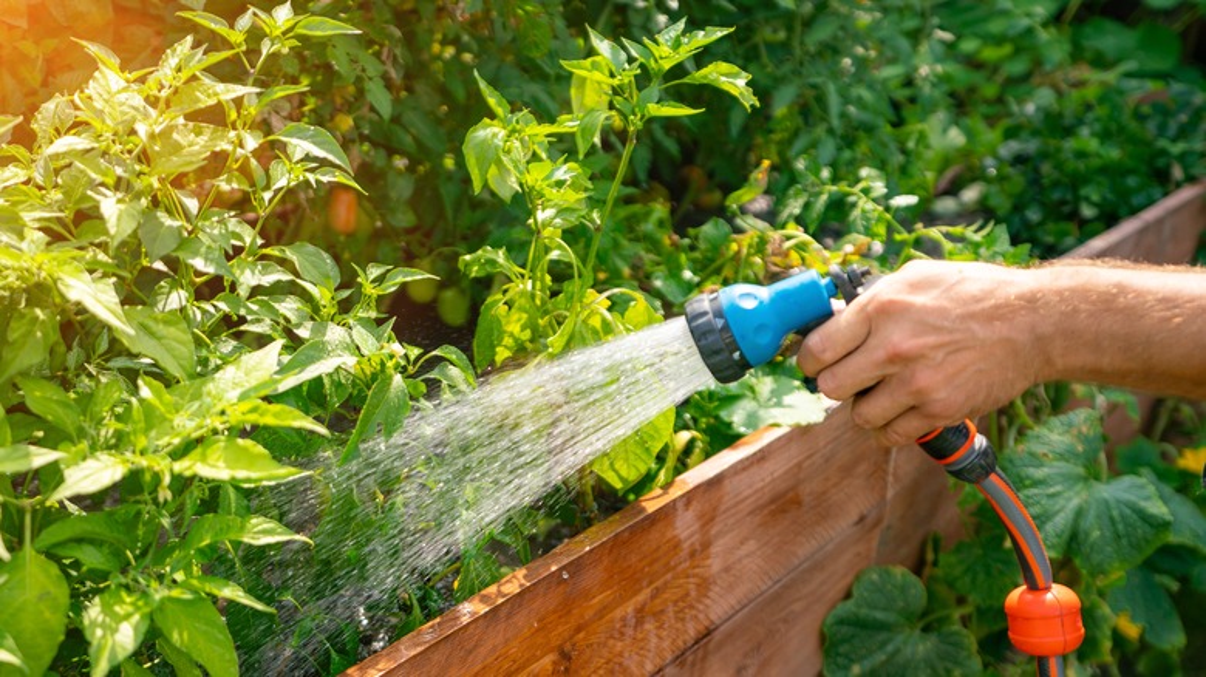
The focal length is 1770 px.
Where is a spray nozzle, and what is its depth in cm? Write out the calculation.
Position in the image: (764, 317)
Edges: (696, 347), (868, 272)
Apparent size = √((868 - 696)² + (347 - 272)²) = 188 px
True size ≈ 9.5 cm
Depth = focal length · true size / apparent size = 1770 · 9.5 / 188 = 89.4 cm
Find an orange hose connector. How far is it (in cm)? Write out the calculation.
Position in the image: (1044, 620)
Edges: (1005, 608), (1083, 632)
Apparent size = √((1083 - 1005)² + (632 - 608)²) = 82 px
True size ≈ 4.7 cm
Depth = focal length · true size / apparent size = 1770 · 4.7 / 82 = 101.5 cm
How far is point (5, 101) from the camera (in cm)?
98.7
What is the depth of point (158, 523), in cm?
78.2
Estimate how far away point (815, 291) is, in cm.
90.4
